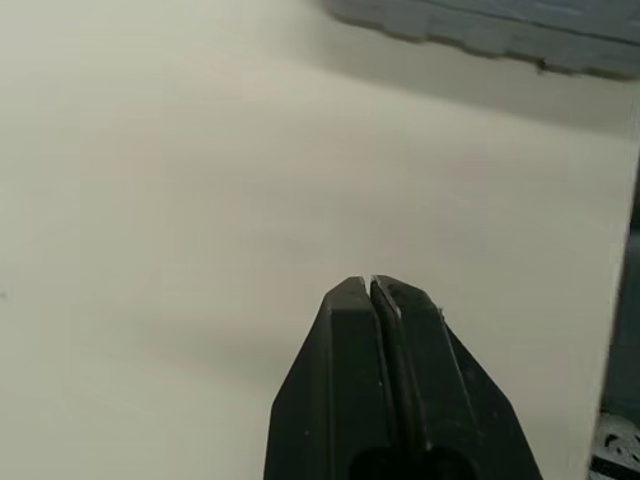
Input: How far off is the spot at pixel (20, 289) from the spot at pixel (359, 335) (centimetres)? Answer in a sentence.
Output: Between the spot at pixel (359, 335) and the spot at pixel (20, 289), the distance is 13.3 cm.
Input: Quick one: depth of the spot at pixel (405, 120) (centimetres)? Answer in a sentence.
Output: Looking through the camera, the spot at pixel (405, 120) is about 16.0 cm away.
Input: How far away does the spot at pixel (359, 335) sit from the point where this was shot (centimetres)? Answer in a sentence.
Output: The spot at pixel (359, 335) lies at roughly 7.1 cm from the camera.
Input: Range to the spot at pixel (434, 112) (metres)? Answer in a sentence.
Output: The spot at pixel (434, 112) lies at roughly 0.160 m from the camera.
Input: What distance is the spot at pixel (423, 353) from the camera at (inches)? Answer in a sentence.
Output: Measured from the camera, the spot at pixel (423, 353) is 2.6 in away.
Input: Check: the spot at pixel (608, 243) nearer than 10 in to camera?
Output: yep
